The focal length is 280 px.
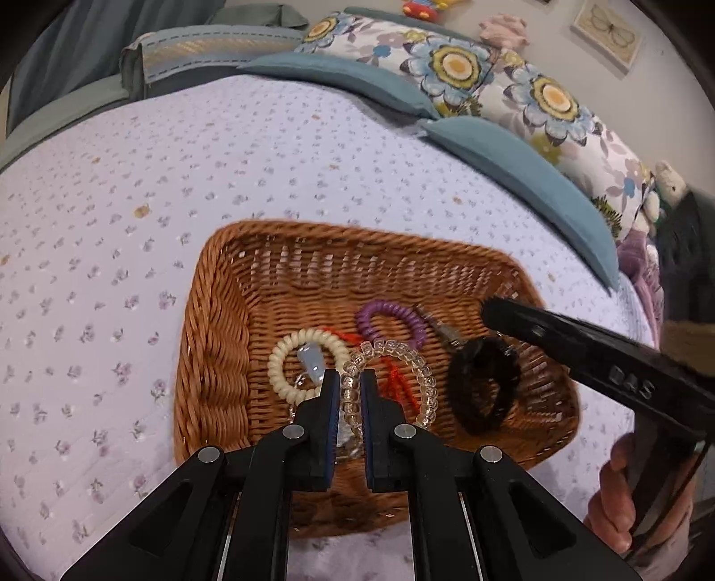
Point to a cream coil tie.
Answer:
(280, 355)

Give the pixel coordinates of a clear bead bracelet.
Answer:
(424, 380)

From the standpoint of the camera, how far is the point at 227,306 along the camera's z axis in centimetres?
16.4

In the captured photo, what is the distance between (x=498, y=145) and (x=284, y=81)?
622mm

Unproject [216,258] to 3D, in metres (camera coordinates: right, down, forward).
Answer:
(-0.083, -0.029, 0.153)

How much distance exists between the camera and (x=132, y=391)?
0.452 ft

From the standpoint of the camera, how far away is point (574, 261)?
46.8 centimetres

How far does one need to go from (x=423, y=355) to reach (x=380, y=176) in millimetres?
333

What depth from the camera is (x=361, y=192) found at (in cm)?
35.5

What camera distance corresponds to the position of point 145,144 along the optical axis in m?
0.30

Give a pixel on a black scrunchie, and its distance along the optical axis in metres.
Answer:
[485, 387], 0.204 metres

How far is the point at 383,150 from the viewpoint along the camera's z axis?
474 mm

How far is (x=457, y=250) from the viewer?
0.23 m

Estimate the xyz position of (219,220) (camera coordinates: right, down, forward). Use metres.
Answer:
(-0.136, -0.088, 0.251)

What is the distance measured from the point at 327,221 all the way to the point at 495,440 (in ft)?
0.87

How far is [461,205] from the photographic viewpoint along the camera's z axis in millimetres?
433

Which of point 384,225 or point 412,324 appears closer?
point 412,324

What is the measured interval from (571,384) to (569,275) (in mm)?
381

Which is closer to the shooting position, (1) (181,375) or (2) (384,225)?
(1) (181,375)

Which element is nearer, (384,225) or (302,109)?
(384,225)

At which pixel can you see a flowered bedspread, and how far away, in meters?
(134, 202), 0.230 meters
